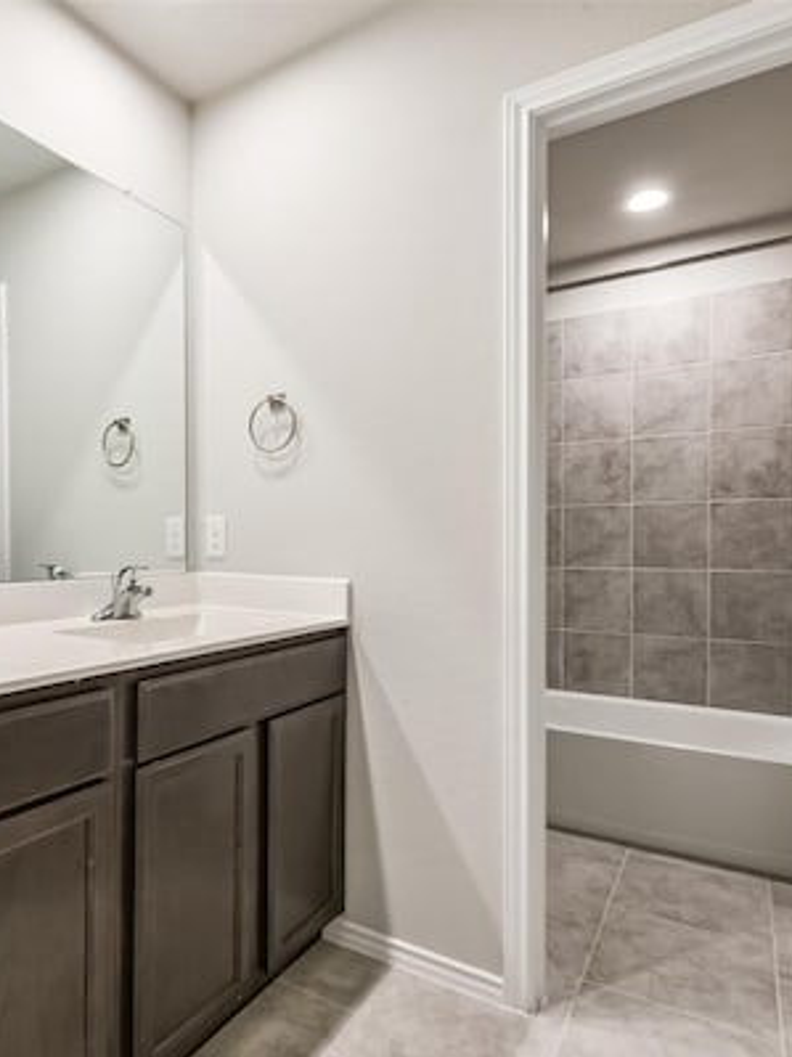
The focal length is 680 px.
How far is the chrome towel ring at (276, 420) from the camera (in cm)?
193.9
